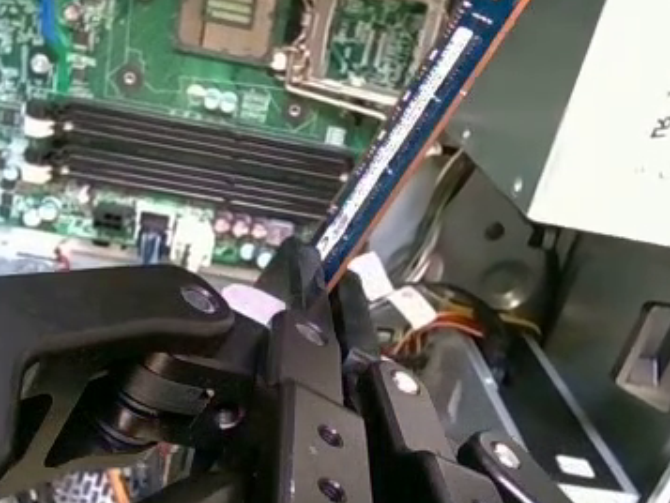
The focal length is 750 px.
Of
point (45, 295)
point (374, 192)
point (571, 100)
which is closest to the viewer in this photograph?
point (45, 295)

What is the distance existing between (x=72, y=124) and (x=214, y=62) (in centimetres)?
6.9

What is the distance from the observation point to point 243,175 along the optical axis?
0.347m

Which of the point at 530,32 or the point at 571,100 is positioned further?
the point at 530,32

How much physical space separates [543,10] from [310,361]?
168 millimetres

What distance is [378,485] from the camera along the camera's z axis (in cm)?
10.6

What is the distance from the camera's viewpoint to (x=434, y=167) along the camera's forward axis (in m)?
0.365

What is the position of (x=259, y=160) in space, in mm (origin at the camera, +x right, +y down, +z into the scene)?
(-35, -42, 346)

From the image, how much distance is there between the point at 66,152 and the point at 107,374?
258mm

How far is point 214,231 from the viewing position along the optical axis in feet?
1.161

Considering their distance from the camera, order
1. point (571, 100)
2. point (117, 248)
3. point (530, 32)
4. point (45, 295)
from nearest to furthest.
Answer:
point (45, 295)
point (571, 100)
point (530, 32)
point (117, 248)

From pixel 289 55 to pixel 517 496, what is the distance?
0.259m

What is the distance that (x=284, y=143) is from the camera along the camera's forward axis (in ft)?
1.126

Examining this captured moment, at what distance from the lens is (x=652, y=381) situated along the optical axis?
0.252 m

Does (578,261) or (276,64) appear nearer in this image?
(276,64)

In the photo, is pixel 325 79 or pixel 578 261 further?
pixel 578 261

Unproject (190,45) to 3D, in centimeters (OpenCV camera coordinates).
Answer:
(-6.3, -8.8, 32.5)

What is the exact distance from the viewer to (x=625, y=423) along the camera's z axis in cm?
29.7

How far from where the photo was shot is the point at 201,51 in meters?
0.327

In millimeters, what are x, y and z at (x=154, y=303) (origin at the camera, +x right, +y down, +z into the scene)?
(-25, 7, 101)

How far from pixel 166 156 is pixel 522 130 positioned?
0.170m

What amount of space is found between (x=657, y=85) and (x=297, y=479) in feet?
0.569

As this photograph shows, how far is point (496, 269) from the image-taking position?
1.307 feet
